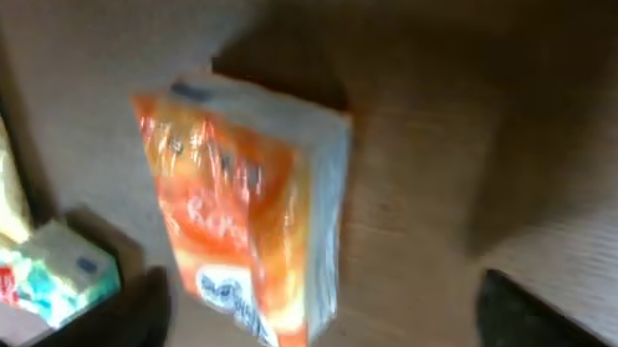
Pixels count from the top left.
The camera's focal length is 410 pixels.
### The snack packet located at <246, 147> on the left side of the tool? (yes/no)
Yes

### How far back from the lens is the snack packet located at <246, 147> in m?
Approx. 0.083 m

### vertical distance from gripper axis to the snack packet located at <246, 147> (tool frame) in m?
Up: 0.035 m

